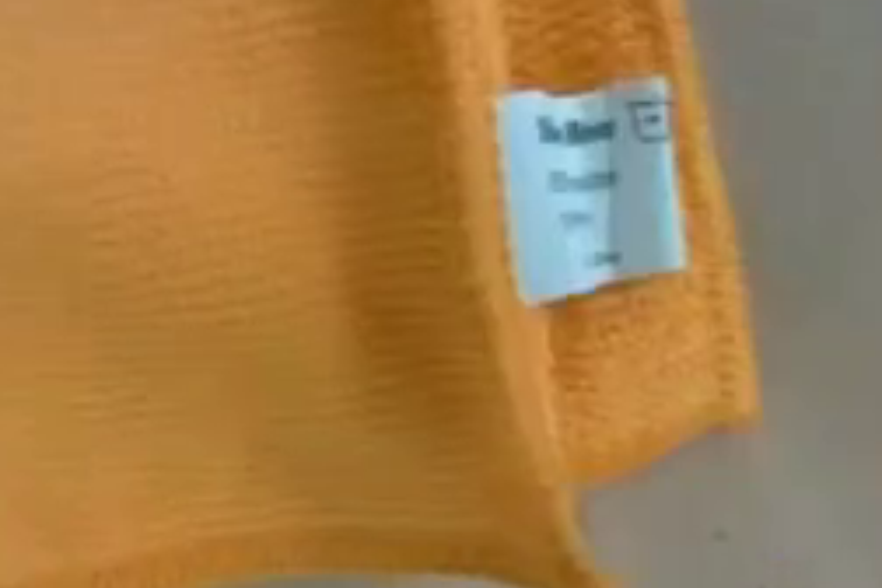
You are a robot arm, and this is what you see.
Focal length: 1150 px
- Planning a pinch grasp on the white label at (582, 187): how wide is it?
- Around 0.018 m across.
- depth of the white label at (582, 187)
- Its depth is about 0.125 m.
